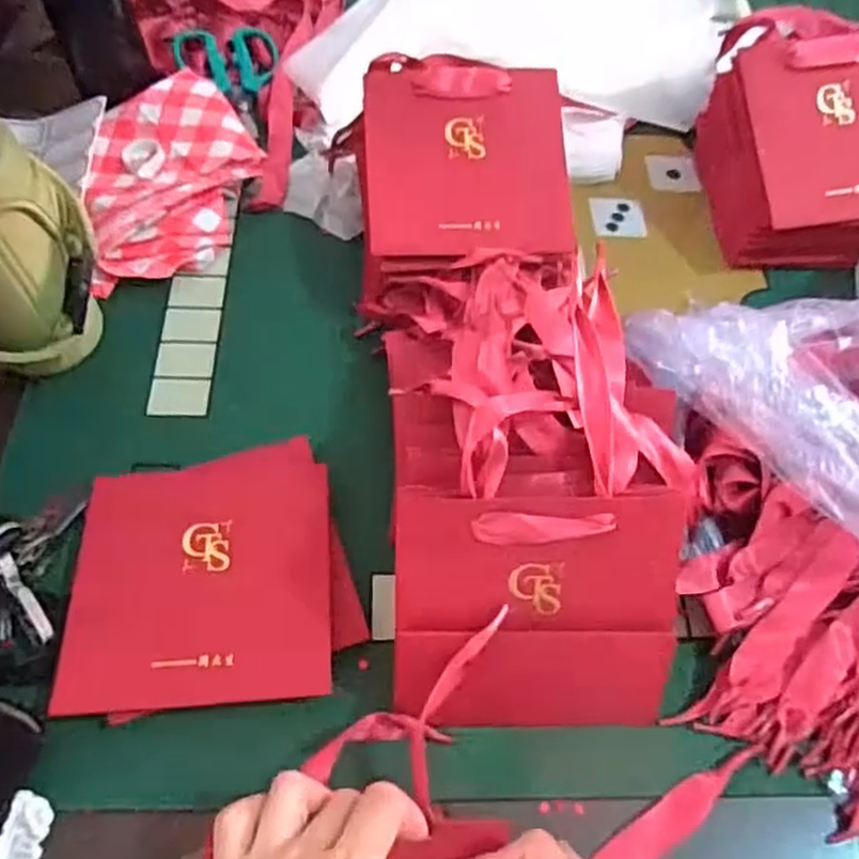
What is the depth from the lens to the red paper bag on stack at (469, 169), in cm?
53.0
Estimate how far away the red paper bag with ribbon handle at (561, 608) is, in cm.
37.8
